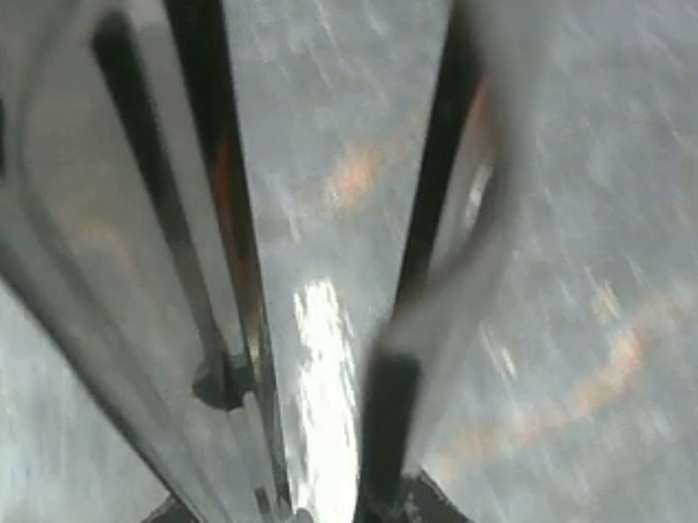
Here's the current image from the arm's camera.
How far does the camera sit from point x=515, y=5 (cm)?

Estimated at 28.3 centimetres.

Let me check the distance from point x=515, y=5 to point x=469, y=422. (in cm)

My estimate is 13.7 centimetres.

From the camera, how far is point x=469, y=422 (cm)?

Estimated at 29.4 centimetres.

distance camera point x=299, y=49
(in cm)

Somewhere near 27.5 centimetres.

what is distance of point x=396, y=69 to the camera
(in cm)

It's 28.0 centimetres away.

